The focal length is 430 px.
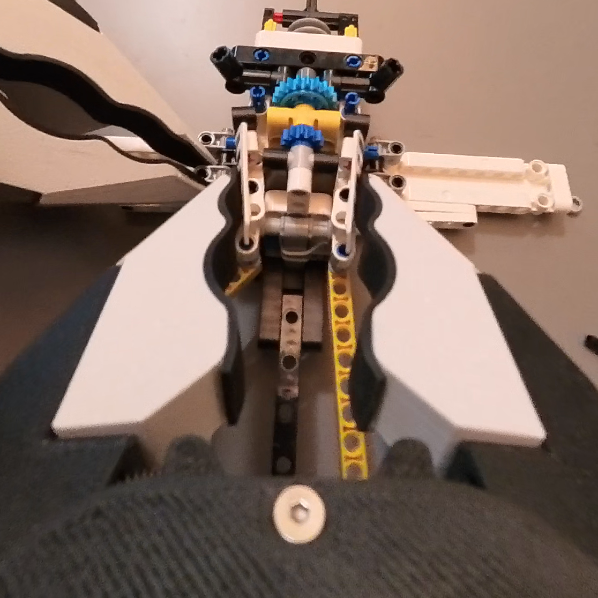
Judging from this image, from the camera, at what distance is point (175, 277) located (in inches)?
3.57

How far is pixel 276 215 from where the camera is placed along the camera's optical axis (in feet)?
0.458

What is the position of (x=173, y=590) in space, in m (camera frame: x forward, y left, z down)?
(0.051, 0.013, 0.028)

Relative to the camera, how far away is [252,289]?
18.8 cm

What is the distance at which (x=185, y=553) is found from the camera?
0.175 feet

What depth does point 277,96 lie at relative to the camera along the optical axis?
0.132m

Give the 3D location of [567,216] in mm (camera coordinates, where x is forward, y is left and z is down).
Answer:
(192, -122, -40)

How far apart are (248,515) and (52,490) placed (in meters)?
0.027

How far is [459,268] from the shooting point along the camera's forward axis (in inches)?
3.64

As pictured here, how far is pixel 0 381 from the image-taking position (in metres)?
0.073

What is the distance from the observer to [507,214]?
7.54 inches

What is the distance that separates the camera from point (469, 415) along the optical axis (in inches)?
2.72

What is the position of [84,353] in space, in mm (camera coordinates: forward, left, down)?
(77, 36, 8)
